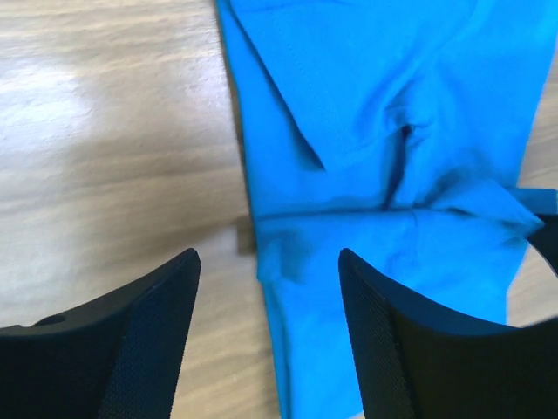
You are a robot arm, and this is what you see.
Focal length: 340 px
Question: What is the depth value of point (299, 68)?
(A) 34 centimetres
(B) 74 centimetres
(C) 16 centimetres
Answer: C

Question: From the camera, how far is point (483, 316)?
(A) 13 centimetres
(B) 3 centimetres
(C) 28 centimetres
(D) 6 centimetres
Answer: C

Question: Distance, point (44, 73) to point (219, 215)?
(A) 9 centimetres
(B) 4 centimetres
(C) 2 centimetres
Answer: A

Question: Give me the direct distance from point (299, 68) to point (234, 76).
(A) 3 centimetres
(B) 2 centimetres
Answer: A

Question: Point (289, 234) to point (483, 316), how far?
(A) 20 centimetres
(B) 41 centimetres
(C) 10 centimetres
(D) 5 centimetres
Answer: A

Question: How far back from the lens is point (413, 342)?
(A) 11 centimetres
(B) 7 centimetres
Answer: B

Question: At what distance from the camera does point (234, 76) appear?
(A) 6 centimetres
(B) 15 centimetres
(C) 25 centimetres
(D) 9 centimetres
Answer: B

